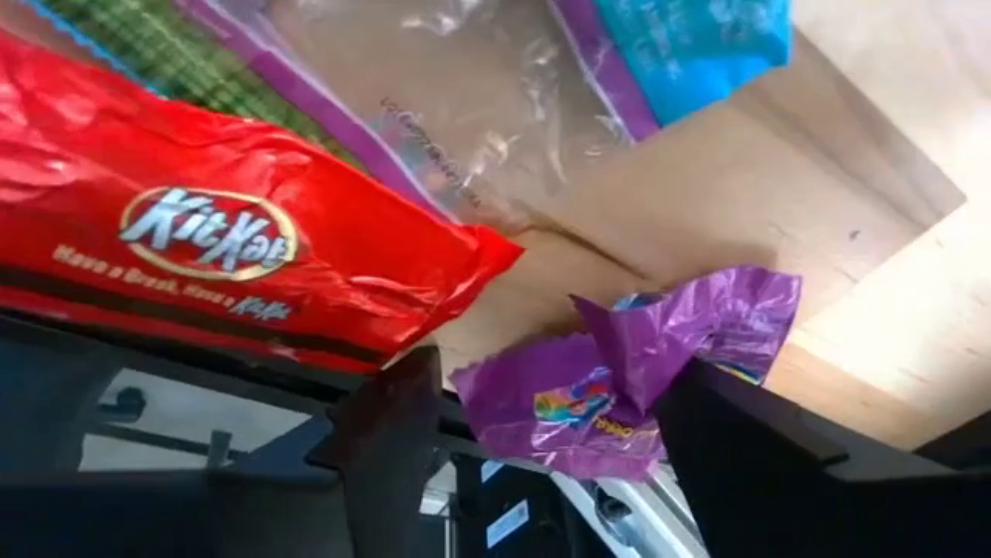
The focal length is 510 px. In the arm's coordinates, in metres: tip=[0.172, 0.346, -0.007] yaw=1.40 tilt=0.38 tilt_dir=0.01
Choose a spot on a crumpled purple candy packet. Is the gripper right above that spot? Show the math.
Crumpled purple candy packet: pixel (629, 372)
Going straight down, the gripper lands at: (554, 365)
Offset right in the picture ~ 0.010 m
Offset up in the picture ~ 0.016 m
Picture right, in the arm's axes = (cos(yaw), sin(yaw)) = (cos(1.40), sin(1.40)) = (0.170, 0.985)
Picture up, in the arm's axes = (-sin(yaw), cos(yaw)) = (-0.985, 0.170)
Move = offset right * picture right + offset up * picture up = 0.010 * (0.170, 0.985) + 0.016 * (-0.985, 0.170) = (-0.014, 0.013) m
Goal = tip + move = (0.172, 0.346) + (-0.014, 0.013) = (0.158, 0.359) m
Length of the move = sqrt((-0.014)**2 + 0.013**2) = 0.019 m
Lined up (within 0.02 m)? 0.019 < 0.02, so yes
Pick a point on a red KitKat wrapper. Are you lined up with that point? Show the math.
Red KitKat wrapper: pixel (233, 233)
Going straight down, the gripper lands at: (554, 365)
Offset right in the picture ~ -0.046 m
Offset up in the picture ~ 0.049 m
Picture right, in the arm's axes = (cos(yaw), sin(yaw)) = (cos(1.40), sin(1.40)) = (0.170, 0.985)
Picture up, in the arm's axes = (-sin(yaw), cos(yaw)) = (-0.985, 0.170)
Move = offset right * picture right + offset up * picture up = -0.046 * (0.170, 0.985) + 0.049 * (-0.985, 0.170) = (-0.056, -0.037) m
Goal = tip + move = (0.172, 0.346) + (-0.056, -0.037) = (0.116, 0.309) m
Length of the move = sqrt((-0.056)**2 + (-0.037)**2) = 0.067 m
Lined up (within 0.02 m)? 0.067 >= 0.02, so no
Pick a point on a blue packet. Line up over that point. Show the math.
Blue packet: pixel (699, 37)
Going straight down, the gripper lands at: (554, 365)
Offset right in the picture ~ 0.014 m
Offset up in the picture ~ 0.068 m
Picture right, in the arm's axes = (cos(yaw), sin(yaw)) = (cos(1.40), sin(1.40)) = (0.170, 0.985)
Picture up, in the arm's axes = (-sin(yaw), cos(yaw)) = (-0.985, 0.170)
Move = offset right * picture right + offset up * picture up = 0.014 * (0.170, 0.985) + 0.068 * (-0.985, 0.170) = (-0.065, 0.025) m
Goal = tip + move = (0.172, 0.346) + (-0.065, 0.025) = (0.107, 0.371) m
Length of the move = sqrt((-0.065)**2 + 0.025**2) = 0.070 m
Lined up to begin with (within 0.02 m)? 0.070 >= 0.02, so no
